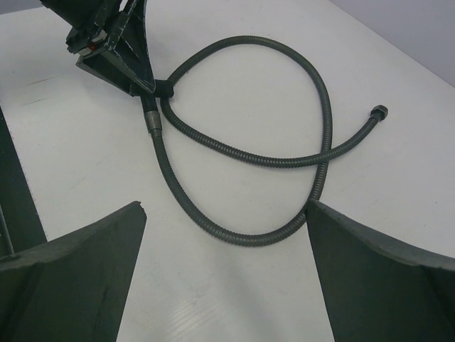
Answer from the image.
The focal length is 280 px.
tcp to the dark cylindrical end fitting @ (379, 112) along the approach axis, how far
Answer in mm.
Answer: 271 millimeters
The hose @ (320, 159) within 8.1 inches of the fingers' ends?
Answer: no
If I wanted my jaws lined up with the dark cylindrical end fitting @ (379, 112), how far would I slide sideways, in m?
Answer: right: 0.241 meters
